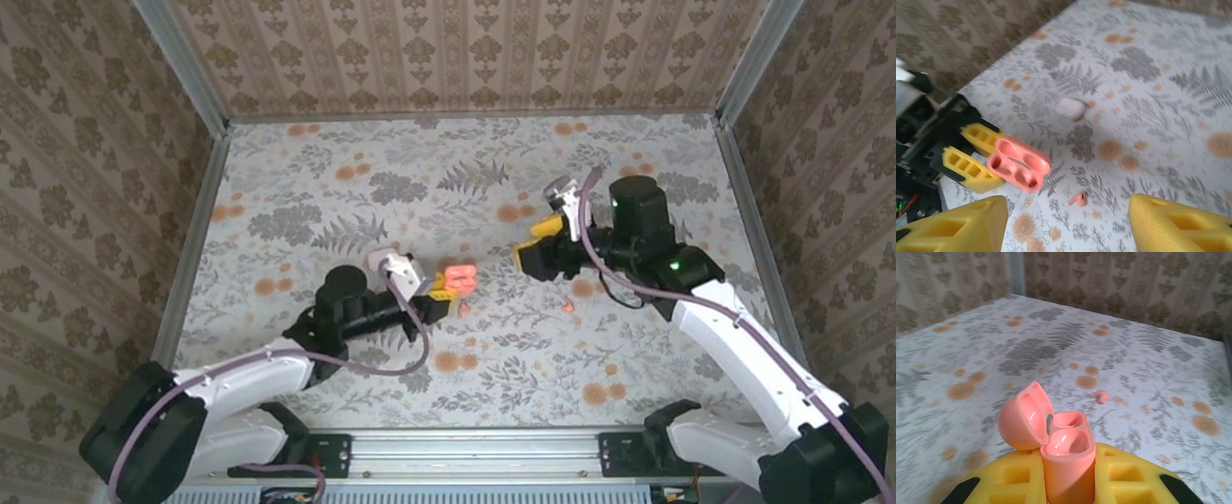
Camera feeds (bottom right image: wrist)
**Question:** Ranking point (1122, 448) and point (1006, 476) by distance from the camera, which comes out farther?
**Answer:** point (1122, 448)

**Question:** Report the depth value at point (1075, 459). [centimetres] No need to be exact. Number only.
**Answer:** 7

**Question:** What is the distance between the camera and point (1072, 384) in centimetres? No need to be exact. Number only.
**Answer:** 38

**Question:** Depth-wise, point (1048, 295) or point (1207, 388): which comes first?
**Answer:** point (1207, 388)

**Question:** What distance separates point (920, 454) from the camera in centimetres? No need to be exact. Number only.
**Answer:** 25

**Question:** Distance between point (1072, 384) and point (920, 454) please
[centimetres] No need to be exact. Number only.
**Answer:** 25

